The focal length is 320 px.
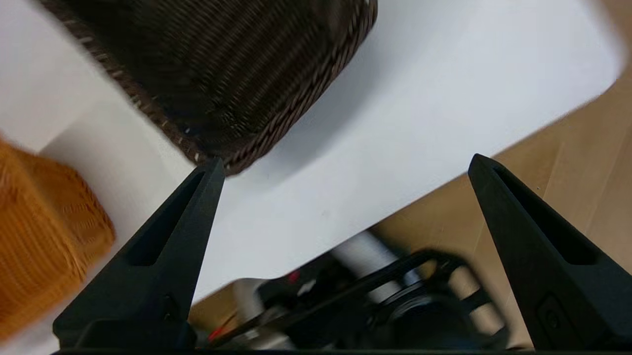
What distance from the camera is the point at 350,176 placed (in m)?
0.38

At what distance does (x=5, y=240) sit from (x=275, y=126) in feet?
1.41

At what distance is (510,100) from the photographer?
345 mm

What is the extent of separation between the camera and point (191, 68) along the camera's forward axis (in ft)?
1.27

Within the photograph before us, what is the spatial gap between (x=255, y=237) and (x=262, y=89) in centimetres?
18.2

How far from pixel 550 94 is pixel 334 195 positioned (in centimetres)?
25.9

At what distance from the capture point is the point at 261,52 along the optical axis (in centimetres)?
37.6

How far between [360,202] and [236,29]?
0.25 m

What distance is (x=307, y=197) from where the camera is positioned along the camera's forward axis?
0.39 metres

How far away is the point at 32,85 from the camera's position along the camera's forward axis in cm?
43.1

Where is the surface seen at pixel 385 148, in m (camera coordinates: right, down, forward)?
(0.081, -0.036, 0.375)

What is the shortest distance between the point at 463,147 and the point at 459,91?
0.06 m

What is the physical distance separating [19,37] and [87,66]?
10.2cm

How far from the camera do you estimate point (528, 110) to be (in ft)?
1.12

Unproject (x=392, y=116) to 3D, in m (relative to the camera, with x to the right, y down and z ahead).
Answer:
(0.088, -0.074, 0.370)

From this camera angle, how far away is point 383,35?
0.36 m

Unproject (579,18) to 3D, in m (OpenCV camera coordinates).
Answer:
(0.271, -0.166, 0.327)

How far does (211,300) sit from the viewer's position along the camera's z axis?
1.364 feet
